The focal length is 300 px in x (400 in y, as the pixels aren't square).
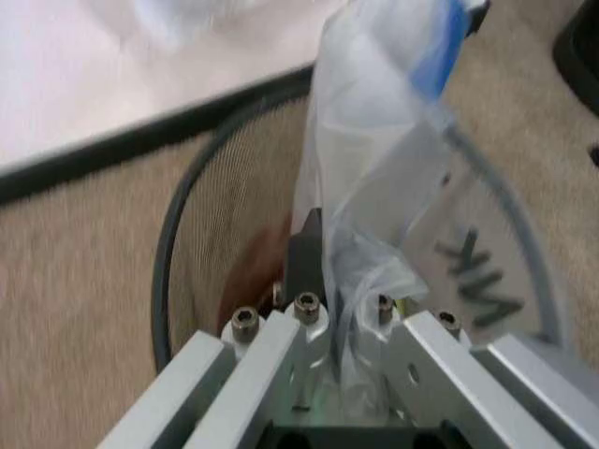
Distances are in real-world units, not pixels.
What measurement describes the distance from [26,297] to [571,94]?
3.257 feet

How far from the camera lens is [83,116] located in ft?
1.342

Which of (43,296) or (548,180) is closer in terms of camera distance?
(43,296)

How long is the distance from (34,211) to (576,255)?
84.4 centimetres

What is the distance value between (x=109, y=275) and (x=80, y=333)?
0.208ft

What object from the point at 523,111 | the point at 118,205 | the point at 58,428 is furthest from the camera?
the point at 523,111

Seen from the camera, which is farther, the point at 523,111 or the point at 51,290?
the point at 523,111

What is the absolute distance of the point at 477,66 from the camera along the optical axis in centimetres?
63.3

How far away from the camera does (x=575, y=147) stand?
578 millimetres

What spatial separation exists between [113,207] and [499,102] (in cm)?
71.4

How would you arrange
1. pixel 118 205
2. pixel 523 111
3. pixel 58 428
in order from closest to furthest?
pixel 58 428
pixel 118 205
pixel 523 111

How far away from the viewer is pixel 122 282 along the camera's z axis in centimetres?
42.0

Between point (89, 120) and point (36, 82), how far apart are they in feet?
0.212

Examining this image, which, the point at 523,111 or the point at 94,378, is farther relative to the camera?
the point at 523,111

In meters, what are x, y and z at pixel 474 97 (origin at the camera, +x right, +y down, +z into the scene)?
(0.351, -0.194, 0.603)

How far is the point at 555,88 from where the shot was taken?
630 millimetres

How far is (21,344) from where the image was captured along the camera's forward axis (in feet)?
1.256

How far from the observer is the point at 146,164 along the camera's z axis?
48.5 cm

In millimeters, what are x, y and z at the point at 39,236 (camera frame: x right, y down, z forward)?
(-368, 9, 431)

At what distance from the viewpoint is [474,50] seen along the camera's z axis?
2.127 ft

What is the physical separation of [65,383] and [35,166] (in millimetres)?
232

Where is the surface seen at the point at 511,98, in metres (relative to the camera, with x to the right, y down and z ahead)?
(0.431, -0.196, 0.610)

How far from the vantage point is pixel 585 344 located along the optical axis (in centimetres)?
44.7
